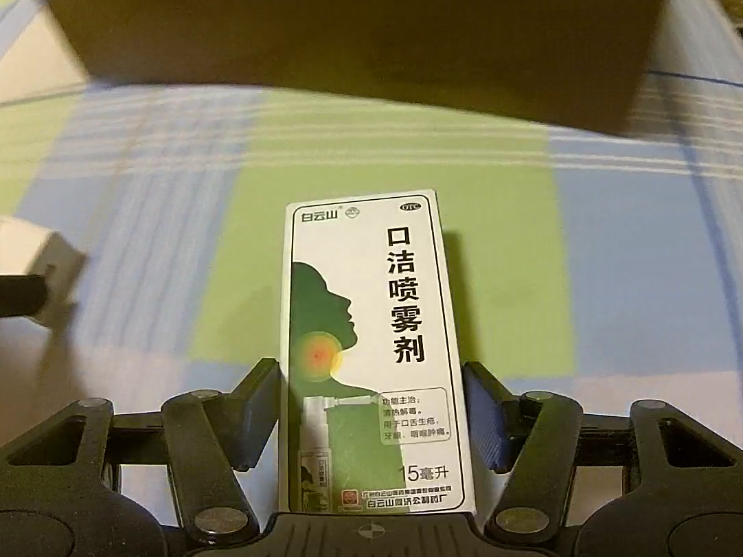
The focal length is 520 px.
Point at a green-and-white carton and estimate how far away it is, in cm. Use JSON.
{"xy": [373, 420], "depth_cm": 12.3}
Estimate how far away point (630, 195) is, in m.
0.210
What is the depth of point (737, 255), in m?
0.187
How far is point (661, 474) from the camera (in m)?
0.062
